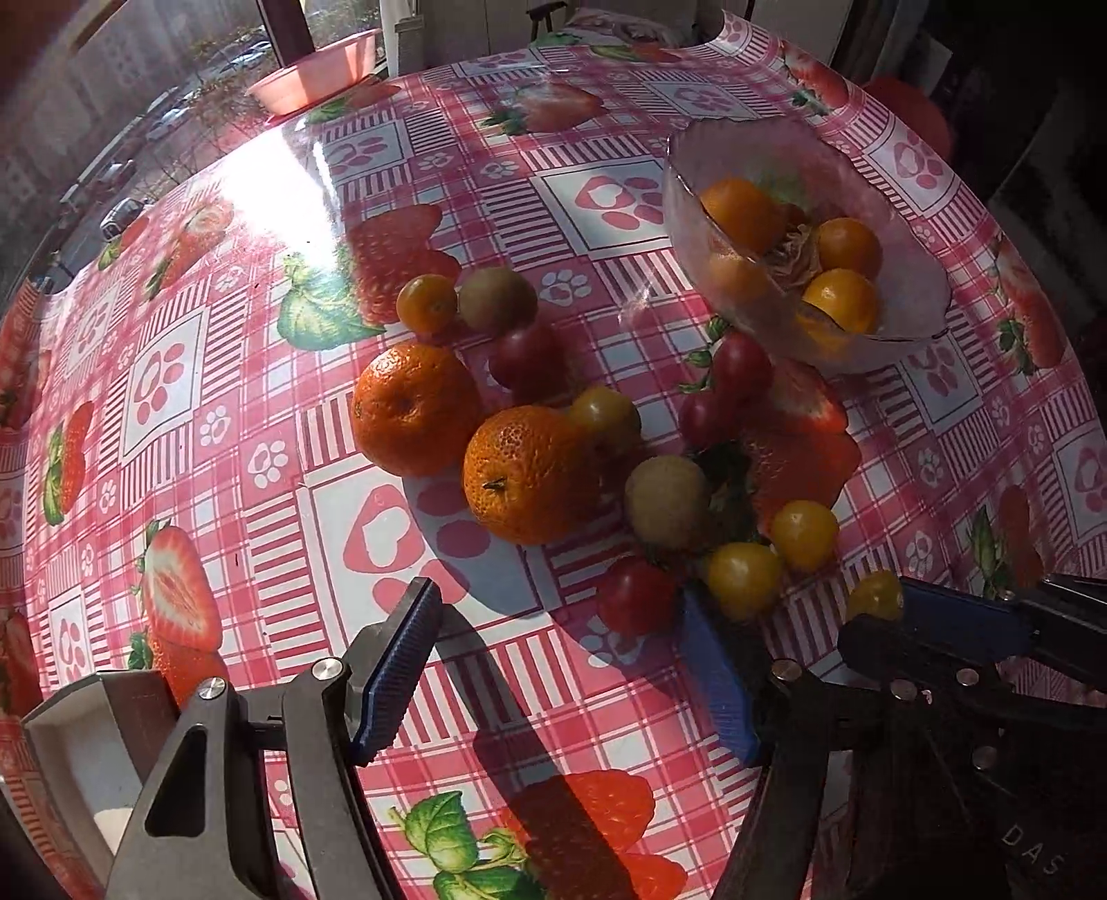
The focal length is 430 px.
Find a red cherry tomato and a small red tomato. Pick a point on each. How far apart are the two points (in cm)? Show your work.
Red cherry tomato: at (528, 357), depth ≈ 12.2 cm
Small red tomato: at (636, 595), depth ≈ 10.3 cm
Difference across the image ≈ 7.0 cm
Depth difference = 12.2 − 10.3 = 1.9 cm
Straight-line distance = √(difference across the image² + depth difference²) = √(7.0² + 1.9²) = 7.3 cm
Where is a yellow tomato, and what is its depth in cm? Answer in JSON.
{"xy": [804, 529], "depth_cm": 10.8}
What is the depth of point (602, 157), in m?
0.178
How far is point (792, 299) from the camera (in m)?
0.098
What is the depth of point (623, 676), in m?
0.113
